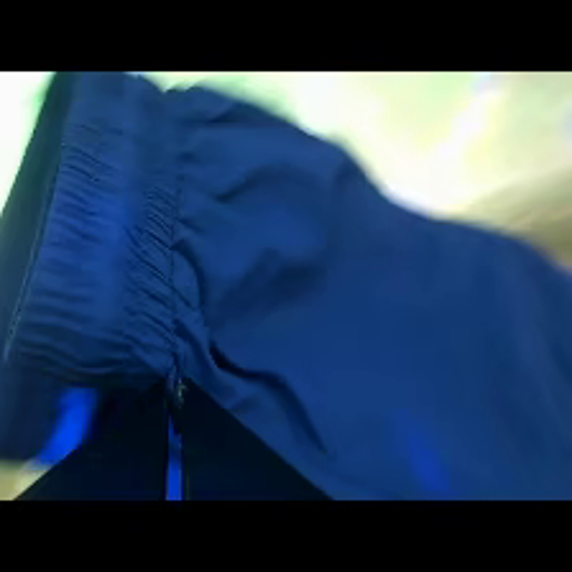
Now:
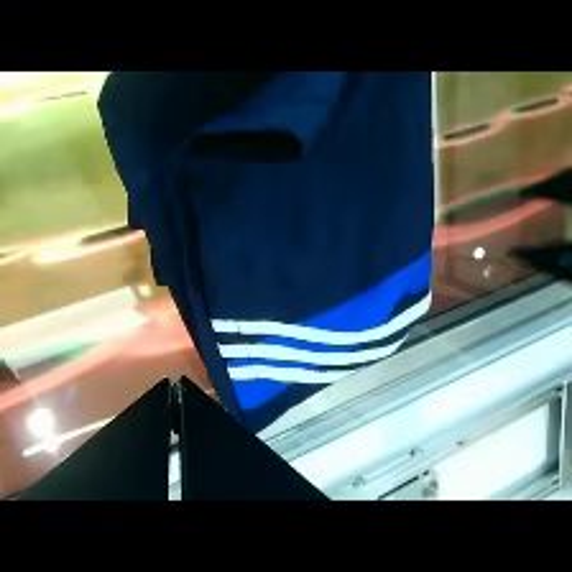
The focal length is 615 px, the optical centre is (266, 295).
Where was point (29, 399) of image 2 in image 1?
out of view
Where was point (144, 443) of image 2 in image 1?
on the gripper
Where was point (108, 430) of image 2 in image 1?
on the gripper
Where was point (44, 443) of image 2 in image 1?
out of view
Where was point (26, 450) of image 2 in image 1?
out of view
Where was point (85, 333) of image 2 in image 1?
out of view
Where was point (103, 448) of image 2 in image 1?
on the gripper
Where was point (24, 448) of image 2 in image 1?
out of view
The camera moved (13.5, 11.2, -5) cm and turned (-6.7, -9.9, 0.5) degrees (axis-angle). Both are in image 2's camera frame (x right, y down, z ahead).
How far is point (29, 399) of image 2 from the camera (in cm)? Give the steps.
Match in image 1: out of view, so can't triangulate
Depth by eye: about 39.6 cm
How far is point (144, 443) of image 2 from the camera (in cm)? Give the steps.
Match in image 1: it moves with the camera, so can't triangulate
Depth by eye: about 12.0 cm
